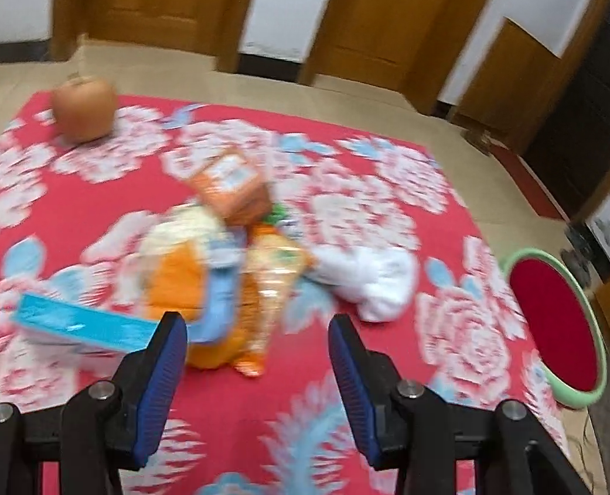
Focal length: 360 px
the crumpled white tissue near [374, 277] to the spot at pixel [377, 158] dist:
232 mm
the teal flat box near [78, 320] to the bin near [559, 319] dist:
634 mm
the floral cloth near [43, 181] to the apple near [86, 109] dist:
74 mm
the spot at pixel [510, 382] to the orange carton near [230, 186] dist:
298 mm
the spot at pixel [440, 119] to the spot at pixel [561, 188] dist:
1112 mm
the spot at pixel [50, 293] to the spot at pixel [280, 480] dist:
186 mm
